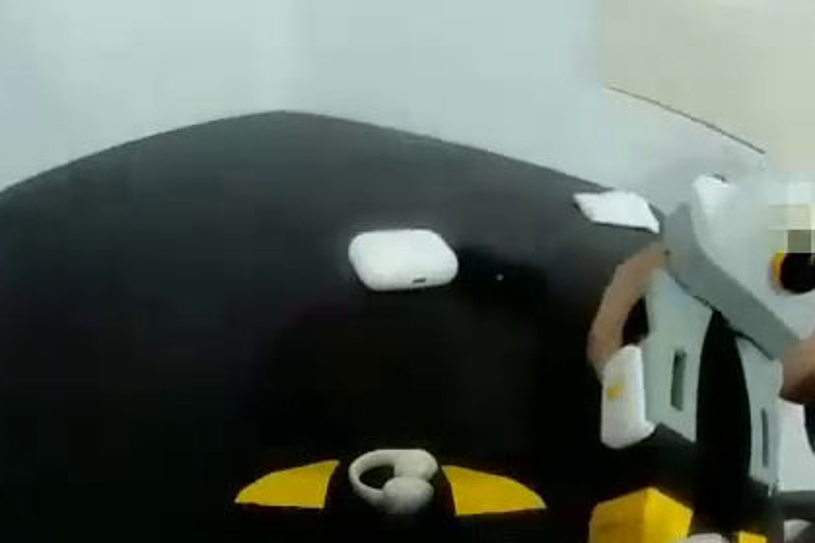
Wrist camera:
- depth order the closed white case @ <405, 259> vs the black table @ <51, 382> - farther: the closed white case
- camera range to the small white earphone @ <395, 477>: 11.4 centimeters
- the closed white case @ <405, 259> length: 5.9 centimeters
